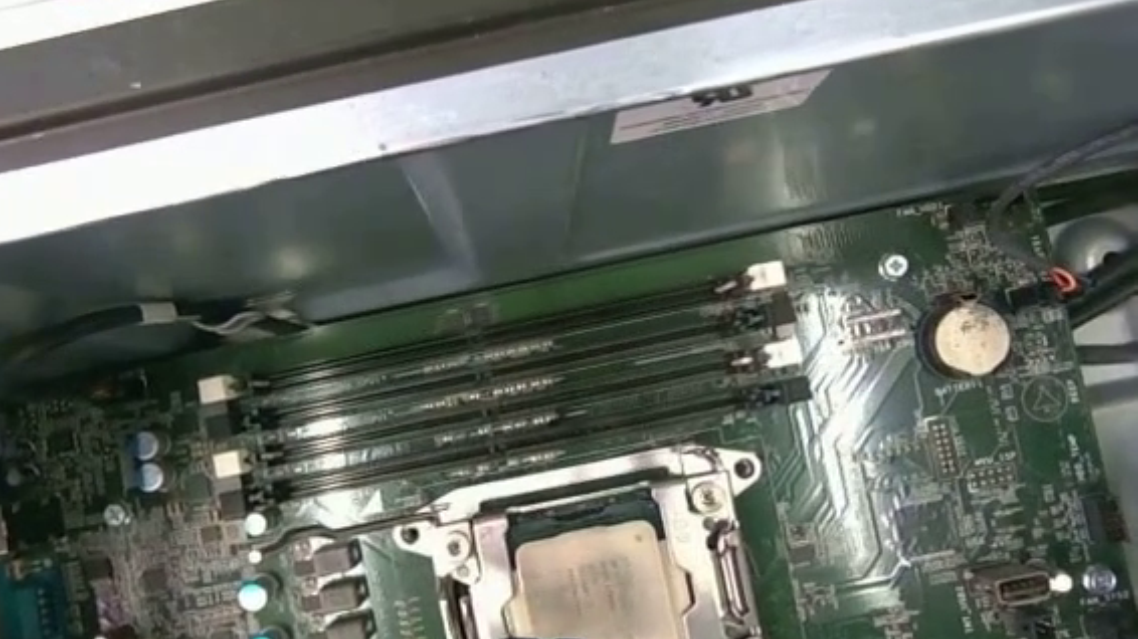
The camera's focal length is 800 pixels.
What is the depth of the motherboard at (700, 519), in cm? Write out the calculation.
Actual size ≈ 29.6 cm
Edge pixels: (5, 519), (1122, 519)
Apparent size = 1122 - 5 = 1117 px
Distance from the camera = focal length * actual size / apparent size = 800 * 29.6 / 1117 = 21.2 cm
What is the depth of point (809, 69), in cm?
7.7
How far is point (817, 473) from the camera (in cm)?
21.9
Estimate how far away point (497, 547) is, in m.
0.215
